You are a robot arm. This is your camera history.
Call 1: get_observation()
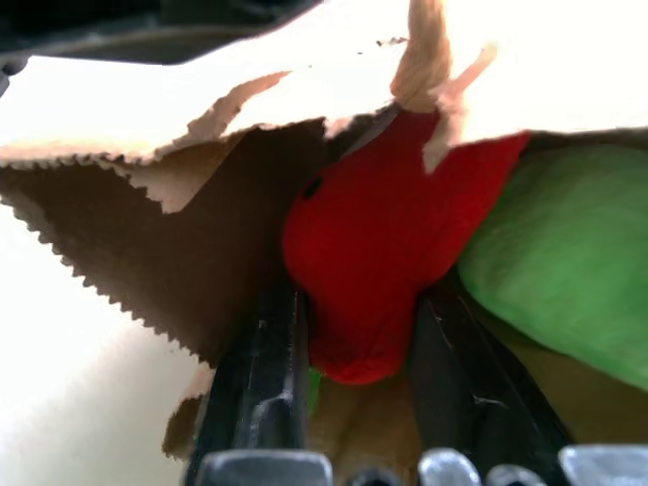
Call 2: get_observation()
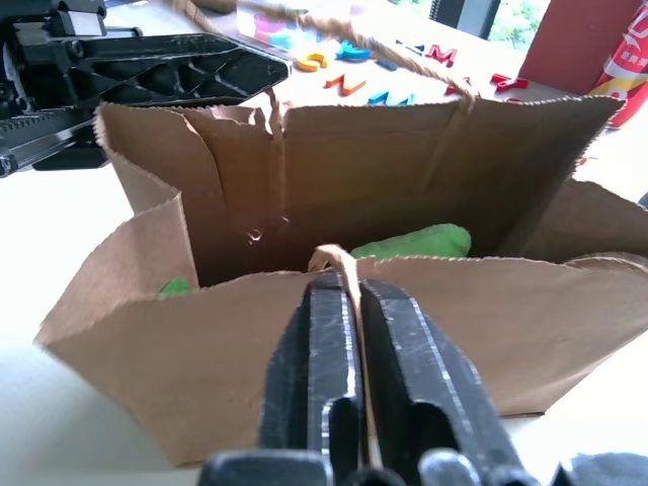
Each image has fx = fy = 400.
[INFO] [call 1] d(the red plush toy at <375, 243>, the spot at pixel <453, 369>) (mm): 25
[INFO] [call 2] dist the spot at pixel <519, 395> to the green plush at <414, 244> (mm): 90
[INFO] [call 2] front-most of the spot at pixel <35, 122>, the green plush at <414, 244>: spot at pixel <35, 122>
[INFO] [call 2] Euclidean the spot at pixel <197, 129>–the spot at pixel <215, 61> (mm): 33
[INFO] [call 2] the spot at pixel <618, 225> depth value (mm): 183
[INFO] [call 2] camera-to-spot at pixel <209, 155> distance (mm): 165
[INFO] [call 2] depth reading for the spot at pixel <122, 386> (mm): 124
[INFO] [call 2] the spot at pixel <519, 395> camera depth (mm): 192
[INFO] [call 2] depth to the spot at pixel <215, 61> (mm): 163
